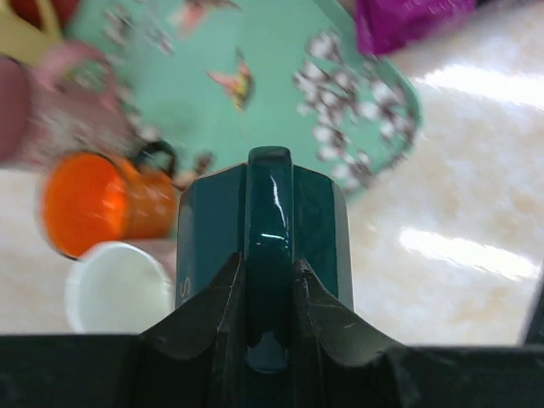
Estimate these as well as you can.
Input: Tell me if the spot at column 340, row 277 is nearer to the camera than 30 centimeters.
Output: Yep
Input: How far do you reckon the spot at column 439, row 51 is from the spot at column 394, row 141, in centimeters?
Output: 8.2 centimeters
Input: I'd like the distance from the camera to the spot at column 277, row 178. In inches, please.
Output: 5.1 inches
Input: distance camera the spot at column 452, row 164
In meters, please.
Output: 0.328 meters
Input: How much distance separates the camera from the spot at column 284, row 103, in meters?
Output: 0.362 meters
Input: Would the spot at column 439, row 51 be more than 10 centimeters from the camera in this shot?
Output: Yep
